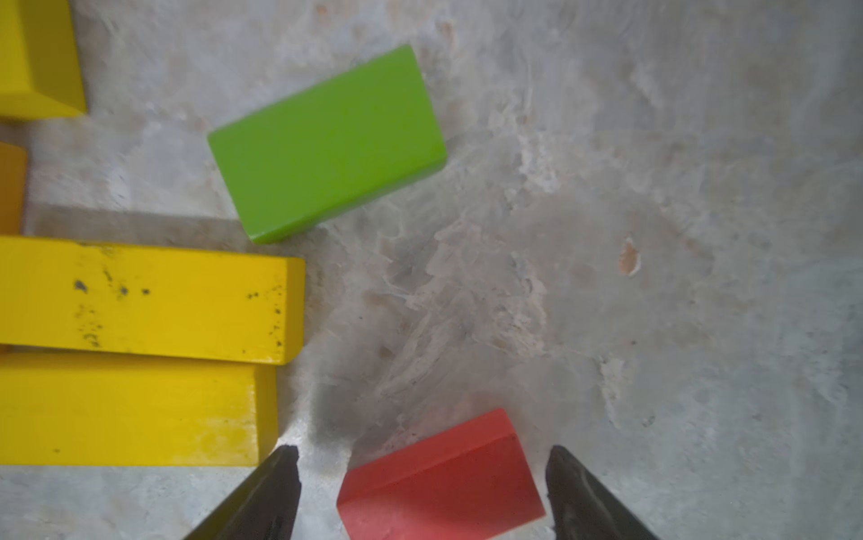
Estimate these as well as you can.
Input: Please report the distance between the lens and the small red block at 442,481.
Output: 4 in
